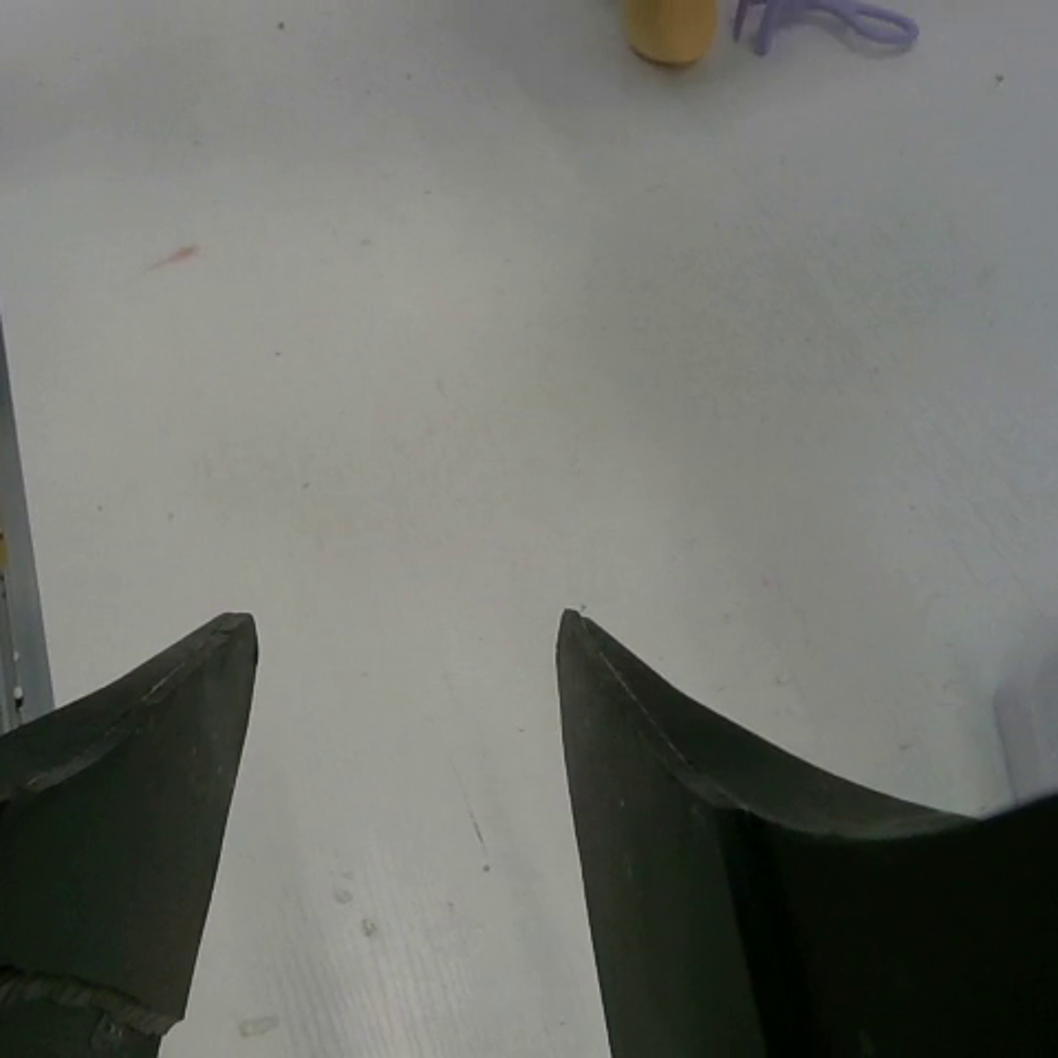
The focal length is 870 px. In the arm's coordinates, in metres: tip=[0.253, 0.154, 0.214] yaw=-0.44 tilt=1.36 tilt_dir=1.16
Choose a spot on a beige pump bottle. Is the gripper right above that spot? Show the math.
Beige pump bottle: pixel (677, 42)
Spot straight below the gripper: (495, 820)
Offset right in the picture ≈ 0.108 m
Offset up in the picture ≈ 0.387 m
Picture right, in the arm's axes = (cos(yaw), sin(yaw)) = (cos(-0.44), sin(-0.44)) = (0.905, -0.426)
Picture up, in the arm's axes = (-sin(yaw), cos(yaw)) = (0.426, 0.905)
Move = offset right * picture right + offset up * picture up = 0.108 * (0.905, -0.426) + 0.387 * (0.426, 0.905) = (0.263, 0.304) m
New position = tip + move = (0.253, 0.154) + (0.263, 0.304) = (0.516, 0.458) m
Length of the move = sqrt(0.263^2 + 0.304^2) = 0.402 m
Lined up (within 0.02 m)? 0.402 >= 0.02, so no
